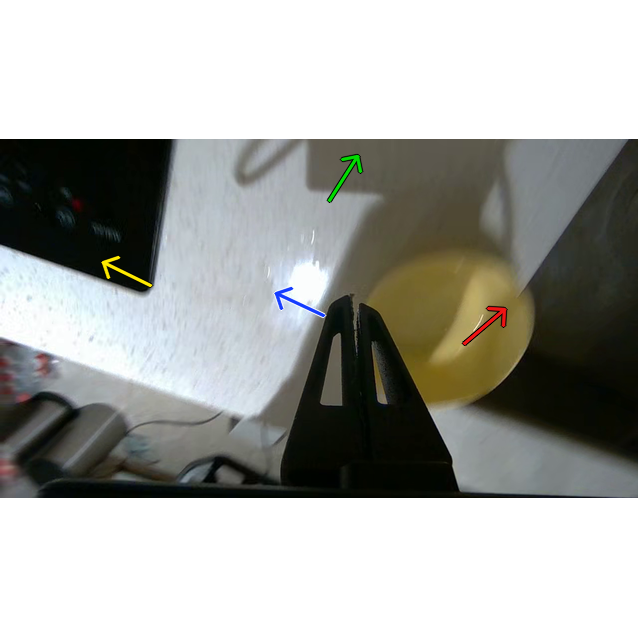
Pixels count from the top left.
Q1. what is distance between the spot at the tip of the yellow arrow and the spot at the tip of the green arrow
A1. 0.227 m

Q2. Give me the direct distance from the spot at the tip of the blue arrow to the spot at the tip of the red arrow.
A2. 0.178 m

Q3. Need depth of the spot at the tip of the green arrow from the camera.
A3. 0.233 m

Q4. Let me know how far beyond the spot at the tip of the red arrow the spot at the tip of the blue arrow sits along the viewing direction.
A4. 0.044 m

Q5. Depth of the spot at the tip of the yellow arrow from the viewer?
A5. 0.276 m

